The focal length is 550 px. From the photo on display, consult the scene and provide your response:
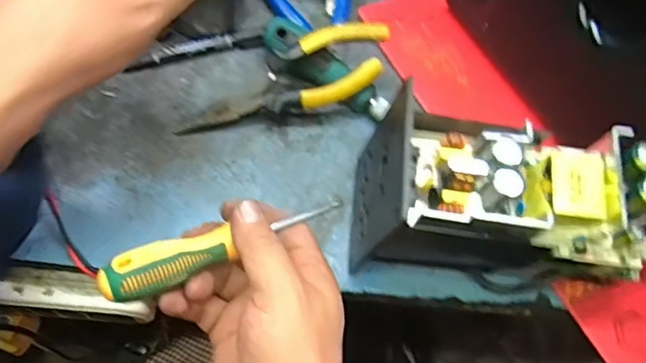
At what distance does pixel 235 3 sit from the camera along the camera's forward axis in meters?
0.455

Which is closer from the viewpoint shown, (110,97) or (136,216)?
(136,216)

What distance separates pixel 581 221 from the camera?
326 mm

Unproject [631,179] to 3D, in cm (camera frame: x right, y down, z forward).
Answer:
(17.0, 0.1, 33.1)

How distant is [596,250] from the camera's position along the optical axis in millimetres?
337

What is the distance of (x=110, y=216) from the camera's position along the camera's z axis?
0.378 meters

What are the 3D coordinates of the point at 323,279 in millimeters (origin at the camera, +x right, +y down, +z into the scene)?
(-1, 56, 312)

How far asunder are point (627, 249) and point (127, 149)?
0.338m

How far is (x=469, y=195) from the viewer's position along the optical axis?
32.7cm

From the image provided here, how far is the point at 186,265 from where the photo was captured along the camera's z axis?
305 mm

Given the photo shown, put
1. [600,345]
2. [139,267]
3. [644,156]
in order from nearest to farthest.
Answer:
[139,267] → [644,156] → [600,345]

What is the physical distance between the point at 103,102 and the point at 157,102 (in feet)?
0.146

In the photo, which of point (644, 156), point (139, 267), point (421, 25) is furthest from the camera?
point (421, 25)

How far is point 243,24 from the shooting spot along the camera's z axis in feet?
1.550

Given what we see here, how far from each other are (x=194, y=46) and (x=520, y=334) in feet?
2.577

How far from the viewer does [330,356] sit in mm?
286

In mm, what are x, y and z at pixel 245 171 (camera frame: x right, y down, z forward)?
(-60, -7, 410)

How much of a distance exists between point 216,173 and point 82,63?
15.2 cm

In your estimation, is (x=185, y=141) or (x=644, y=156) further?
(x=185, y=141)

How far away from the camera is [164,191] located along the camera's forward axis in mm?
395

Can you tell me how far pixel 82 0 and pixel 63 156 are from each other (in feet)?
0.574

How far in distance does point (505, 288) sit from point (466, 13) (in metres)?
0.224
